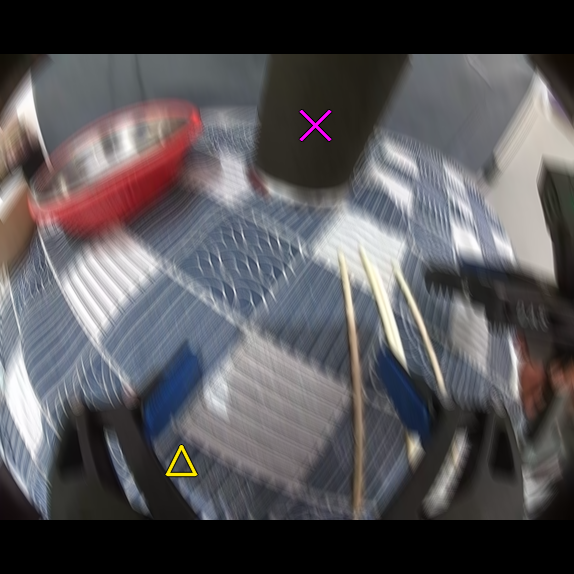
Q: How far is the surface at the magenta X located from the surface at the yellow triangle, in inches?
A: approx. 9.2 in
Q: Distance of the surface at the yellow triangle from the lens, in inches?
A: approx. 3.3 in
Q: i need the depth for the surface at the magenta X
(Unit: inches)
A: approx. 5.0 in
